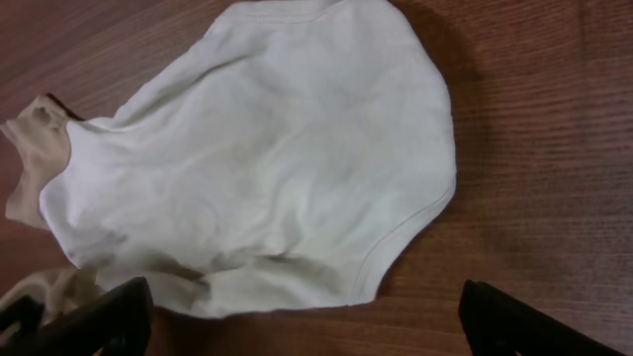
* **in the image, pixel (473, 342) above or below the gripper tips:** below
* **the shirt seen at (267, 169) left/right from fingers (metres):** 0.031 to the left
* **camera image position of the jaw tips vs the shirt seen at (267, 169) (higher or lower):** lower
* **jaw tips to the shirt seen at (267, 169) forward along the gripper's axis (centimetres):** 12.3
